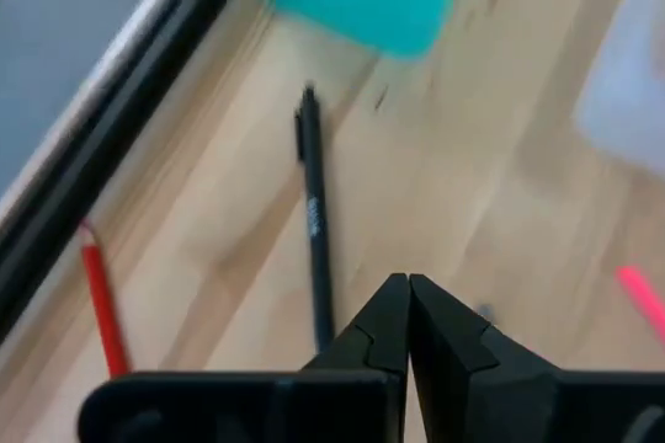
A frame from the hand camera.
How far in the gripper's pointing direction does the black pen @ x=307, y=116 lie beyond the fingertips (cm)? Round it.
13 centimeters.
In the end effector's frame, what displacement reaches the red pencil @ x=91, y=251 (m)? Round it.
Left: 0.16 meters, then down: 0.03 meters, then forward: 0.09 meters.
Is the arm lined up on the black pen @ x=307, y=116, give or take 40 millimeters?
Nope.
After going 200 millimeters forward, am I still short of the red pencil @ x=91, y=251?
Nope.
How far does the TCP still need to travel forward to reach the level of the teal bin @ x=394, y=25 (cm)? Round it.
15 centimeters.
